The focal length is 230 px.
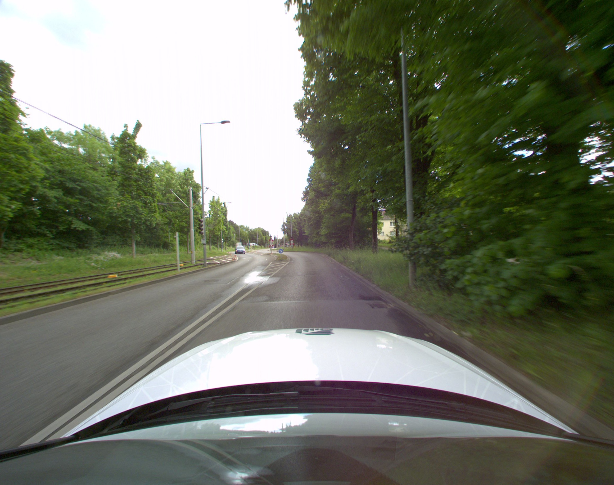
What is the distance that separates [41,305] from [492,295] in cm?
969

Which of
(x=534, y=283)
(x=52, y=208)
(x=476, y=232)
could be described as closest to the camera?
(x=534, y=283)

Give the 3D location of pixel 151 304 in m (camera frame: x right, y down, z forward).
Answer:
(-4.18, 1.62, 5.98)

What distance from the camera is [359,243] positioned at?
81.0ft

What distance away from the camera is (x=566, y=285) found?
146 inches

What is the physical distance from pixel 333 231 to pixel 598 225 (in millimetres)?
21042

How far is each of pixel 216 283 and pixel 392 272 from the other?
6755 mm

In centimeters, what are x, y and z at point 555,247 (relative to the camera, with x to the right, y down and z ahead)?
(350, 9, 329)

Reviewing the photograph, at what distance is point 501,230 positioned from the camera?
4367 mm

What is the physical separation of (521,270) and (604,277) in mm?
1033

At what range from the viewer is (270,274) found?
36.8 ft

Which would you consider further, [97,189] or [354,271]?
[97,189]

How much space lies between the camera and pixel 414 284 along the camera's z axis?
6333mm

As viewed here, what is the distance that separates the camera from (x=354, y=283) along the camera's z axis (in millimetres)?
8124

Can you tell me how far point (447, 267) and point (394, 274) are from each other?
2.20 meters

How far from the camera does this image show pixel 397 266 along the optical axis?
9209 mm

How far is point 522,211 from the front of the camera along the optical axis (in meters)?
4.02

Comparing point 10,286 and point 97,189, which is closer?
point 10,286

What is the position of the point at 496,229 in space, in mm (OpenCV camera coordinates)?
(3526, -226, 4376)

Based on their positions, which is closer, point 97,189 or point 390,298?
point 390,298

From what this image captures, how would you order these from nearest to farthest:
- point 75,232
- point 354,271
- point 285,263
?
point 354,271, point 285,263, point 75,232

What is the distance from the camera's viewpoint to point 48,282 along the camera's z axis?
1199 cm

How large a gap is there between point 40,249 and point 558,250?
29.4 m
